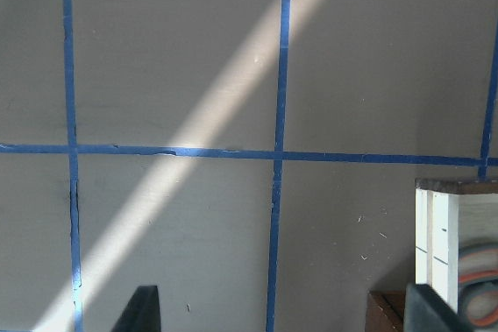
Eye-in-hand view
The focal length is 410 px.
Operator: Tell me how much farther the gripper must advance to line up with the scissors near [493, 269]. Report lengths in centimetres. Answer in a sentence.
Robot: Depth-wise, along the approach, the scissors near [493, 269] lies in front of the fingers by 20.1 centimetres.
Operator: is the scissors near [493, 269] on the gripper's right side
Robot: yes
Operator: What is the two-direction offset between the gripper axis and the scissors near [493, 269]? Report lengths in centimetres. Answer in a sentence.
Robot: To line the gripper up with the scissors near [493, 269] in its own frame, it should move 19.9 centimetres right and 7.5 centimetres down.
